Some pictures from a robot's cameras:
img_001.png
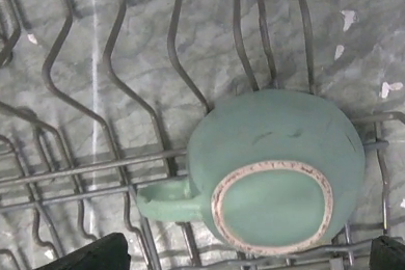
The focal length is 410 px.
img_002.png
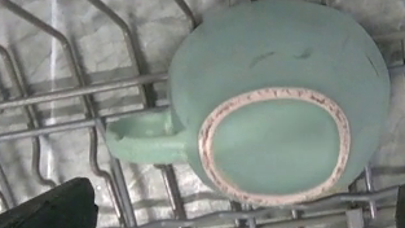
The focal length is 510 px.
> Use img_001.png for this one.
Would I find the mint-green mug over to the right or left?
right
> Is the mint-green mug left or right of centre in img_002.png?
right
